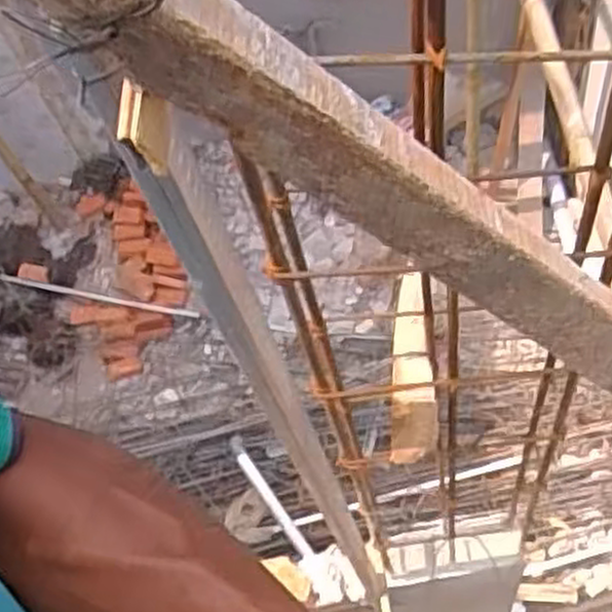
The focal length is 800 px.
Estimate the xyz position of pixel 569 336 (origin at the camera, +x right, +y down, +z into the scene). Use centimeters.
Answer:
(15.1, 1.7, 43.9)

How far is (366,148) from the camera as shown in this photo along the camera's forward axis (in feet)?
1.012

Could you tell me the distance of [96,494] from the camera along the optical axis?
13.65 inches

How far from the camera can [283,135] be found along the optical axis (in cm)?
31.0

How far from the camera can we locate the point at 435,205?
33.9 centimetres

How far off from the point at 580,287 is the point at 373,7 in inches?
7.56

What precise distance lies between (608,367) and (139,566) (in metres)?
0.291

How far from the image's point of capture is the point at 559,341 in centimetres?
44.6

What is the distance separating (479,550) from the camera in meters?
1.330

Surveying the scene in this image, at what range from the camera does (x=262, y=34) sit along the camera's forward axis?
0.283 metres

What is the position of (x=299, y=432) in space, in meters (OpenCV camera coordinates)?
(-0.002, 0.103, 0.663)

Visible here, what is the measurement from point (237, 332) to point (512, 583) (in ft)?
3.703

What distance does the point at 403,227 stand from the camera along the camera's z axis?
0.361 m

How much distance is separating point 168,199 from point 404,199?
4.49 inches

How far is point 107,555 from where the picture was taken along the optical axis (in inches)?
13.03

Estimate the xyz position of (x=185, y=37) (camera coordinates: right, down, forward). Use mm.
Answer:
(-37, -86, 265)

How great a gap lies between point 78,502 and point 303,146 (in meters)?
0.170
